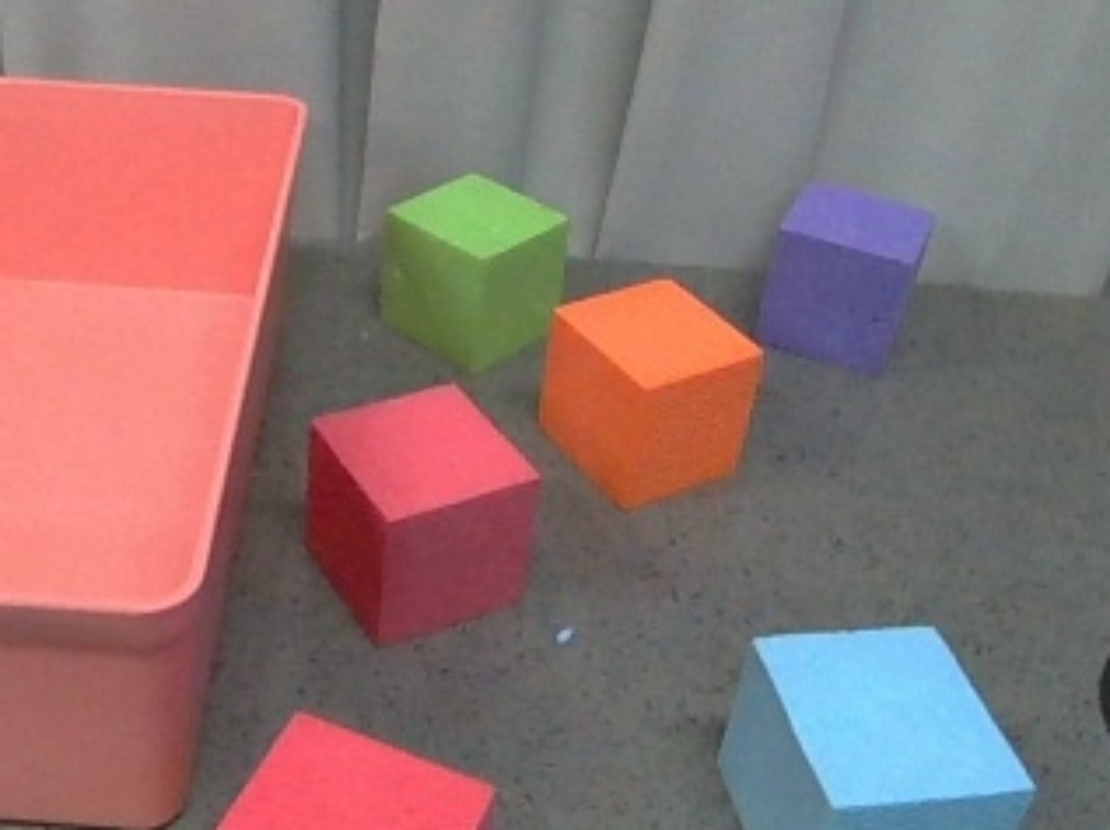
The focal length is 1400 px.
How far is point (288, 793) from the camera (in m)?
0.36
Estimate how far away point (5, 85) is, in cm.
63.0
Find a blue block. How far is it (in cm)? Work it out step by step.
Pixel: (877, 782)
Edges: (731, 787), (1017, 759)
Apparent size = sqrt((1017 - 731)**2 + (787 - 759)**2) = 287 px
True size ~ 8.4 cm
Depth = focal length * true size / apparent size = 1400 * 8.4 / 287 = 41.0 cm
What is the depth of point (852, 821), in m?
0.38
